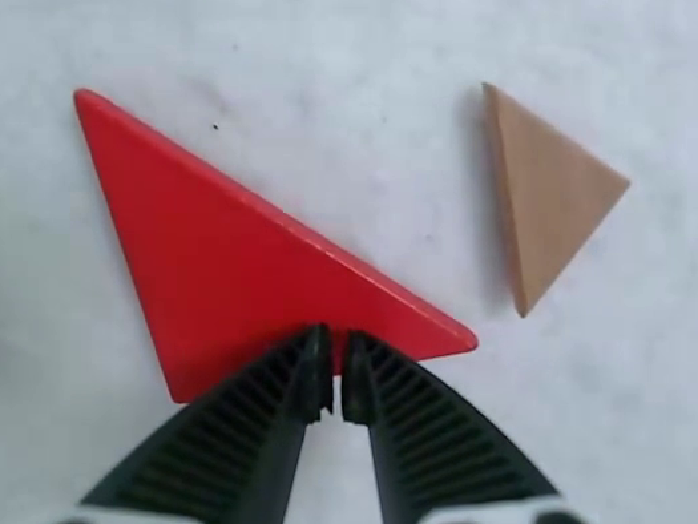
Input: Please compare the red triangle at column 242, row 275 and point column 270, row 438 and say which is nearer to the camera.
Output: point column 270, row 438
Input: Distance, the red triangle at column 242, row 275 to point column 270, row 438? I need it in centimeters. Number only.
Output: 3.7
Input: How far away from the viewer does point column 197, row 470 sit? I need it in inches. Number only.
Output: 3.5
